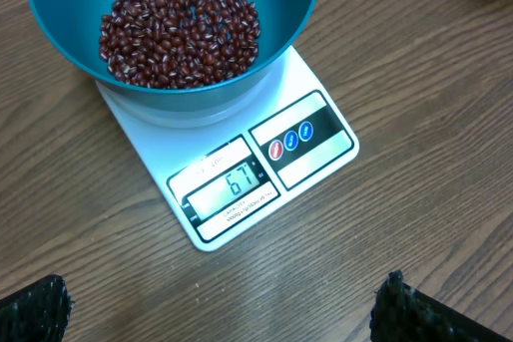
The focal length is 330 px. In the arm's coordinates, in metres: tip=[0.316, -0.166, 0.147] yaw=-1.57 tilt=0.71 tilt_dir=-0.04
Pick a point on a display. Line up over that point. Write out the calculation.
Display: at (237, 182)
Spot straight below the gripper: (220, 276)
Offset right in the picture ≈ 0.011 m
Offset up in the picture ≈ 0.068 m
Picture right, in the arm's axes = (cos(yaw), sin(yaw)) = (cos(-1.57), sin(-1.57)) = (0.001, -1.000)
Picture up, in the arm's axes = (-sin(yaw), cos(yaw)) = (1.000, 0.001)
Move = offset right × picture right + offset up × picture up = 0.011 × (0.001, -1.000) + 0.068 × (1.000, 0.001) = (0.068, -0.011) m
Target = tip + move = (0.316, -0.166) + (0.068, -0.011) = (0.384, -0.177) m
Length of the move = √(0.068² + (-0.011)²) = 0.069 m
Lined up before moving (within 0.02 m)? 0.069 ≥ 0.02, so no
